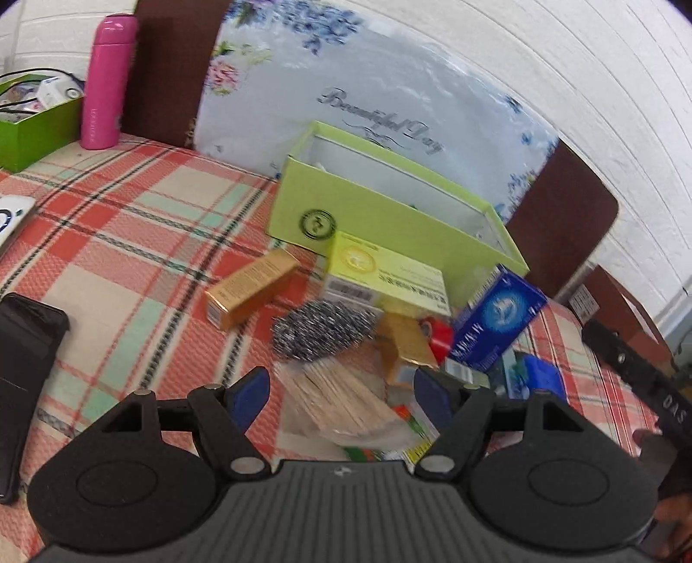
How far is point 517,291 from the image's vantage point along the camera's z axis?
0.777 feet

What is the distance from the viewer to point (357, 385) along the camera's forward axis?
0.757 ft

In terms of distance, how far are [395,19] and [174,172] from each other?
0.342m

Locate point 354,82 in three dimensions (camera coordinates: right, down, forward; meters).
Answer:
(0.016, -0.261, 0.340)

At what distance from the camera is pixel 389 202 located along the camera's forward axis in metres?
0.281

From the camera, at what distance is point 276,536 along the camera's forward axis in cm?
4.0

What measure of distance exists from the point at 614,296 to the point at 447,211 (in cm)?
37.7

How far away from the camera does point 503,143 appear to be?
37.2 cm

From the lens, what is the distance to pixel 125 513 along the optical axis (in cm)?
3.8

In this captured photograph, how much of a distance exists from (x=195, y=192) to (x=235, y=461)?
1.097 feet

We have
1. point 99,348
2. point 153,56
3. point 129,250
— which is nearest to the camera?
point 99,348

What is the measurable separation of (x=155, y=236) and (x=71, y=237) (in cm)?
8.6

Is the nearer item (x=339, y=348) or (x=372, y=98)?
(x=339, y=348)

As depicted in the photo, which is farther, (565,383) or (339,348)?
(565,383)

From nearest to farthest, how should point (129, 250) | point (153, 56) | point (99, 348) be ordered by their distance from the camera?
point (99, 348) < point (129, 250) < point (153, 56)

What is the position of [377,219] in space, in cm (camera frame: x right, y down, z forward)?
(3.4, -6.8, 29.4)

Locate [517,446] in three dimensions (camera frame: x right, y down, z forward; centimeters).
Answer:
(4.1, 3.6, 6.0)

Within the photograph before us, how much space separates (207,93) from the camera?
13.56 inches

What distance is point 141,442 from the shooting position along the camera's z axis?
0.206 ft

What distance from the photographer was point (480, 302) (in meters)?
0.248

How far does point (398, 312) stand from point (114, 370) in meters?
0.231

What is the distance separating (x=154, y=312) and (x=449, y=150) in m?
0.396

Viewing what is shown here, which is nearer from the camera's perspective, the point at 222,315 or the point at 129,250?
the point at 222,315
